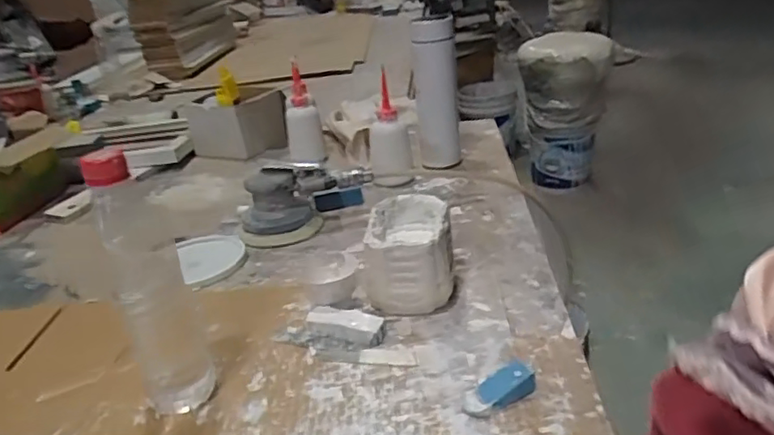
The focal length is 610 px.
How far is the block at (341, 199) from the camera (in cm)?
87.4
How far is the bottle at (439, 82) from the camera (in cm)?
91.9
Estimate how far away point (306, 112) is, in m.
1.02
